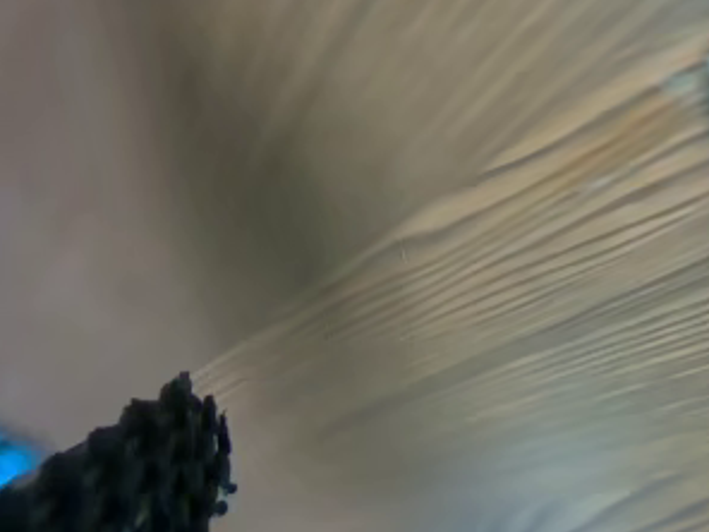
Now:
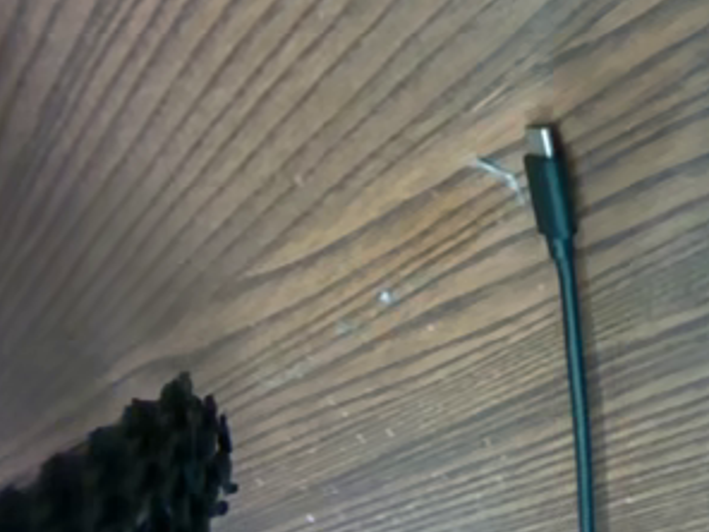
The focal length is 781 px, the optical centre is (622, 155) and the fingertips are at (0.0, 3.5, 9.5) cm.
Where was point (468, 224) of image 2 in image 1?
[660, 127]
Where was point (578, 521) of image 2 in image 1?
out of view
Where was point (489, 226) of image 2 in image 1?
[677, 128]
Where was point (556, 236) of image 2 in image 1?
out of view
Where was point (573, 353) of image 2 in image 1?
out of view
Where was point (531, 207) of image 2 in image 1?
[708, 114]
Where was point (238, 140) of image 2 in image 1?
[476, 65]
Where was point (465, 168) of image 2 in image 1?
[658, 84]
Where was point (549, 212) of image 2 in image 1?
out of view
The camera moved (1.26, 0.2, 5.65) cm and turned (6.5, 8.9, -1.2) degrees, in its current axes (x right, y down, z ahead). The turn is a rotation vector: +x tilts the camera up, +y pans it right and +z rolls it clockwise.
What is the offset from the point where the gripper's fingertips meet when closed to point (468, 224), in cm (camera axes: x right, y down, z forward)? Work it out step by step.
In image 1: (660, 127)
Lens distortion: small
Without the rotation = (660, 127) rotated by (-6.5, -8.9, 1.2) degrees = (538, 216)
Parallax in x = 538 - 468 = 70 px
Pixels from centre = 538 - 622 = -84 px
Depth = (focal length · move right - pixels from centre · move ahead) / parallax = (781 · 1.26 - (-84) · 5.65) / 70 = (984.06 - (-474.6)) / 70 = 1458.66 / 70 = 20.8 cm
Right of the camera = (x - centre x) · depth / focal length = (468 - 622) · 20.8 / 781 = -4.1 cm
Down from the camera = (y - centre y) · depth / focal length = (224 - 155) · 20.8 / 781 = 1.8 cm
Offset = (right, down, depth) - fingertips = (-4.1, 1.8, 20.8) - (0.0, 3.5, 9.5) = (-4.1, -1.7, 11.3) cm
Is that point where the fingertips would close? no
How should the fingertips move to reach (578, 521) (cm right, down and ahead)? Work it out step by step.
In image 1: out of view, so can't triangulate
Depth ≈ 22.6 cm
Right of the camera = (x - centre x) · depth / focal length = (578 - 622) · 22.6 / 781 = -1.3 cm
Down from the camera = (y - centre y) · depth / focal length = (521 - 155) · 22.6 / 781 = 10.6 cm
Offset = (right, down, depth) - fingertips = (-1.3, 10.6, 22.6) - (0.0, 3.5, 9.5) = (-1.3, 7.1, 13.1) cm
Is that point where the fingertips would close? no
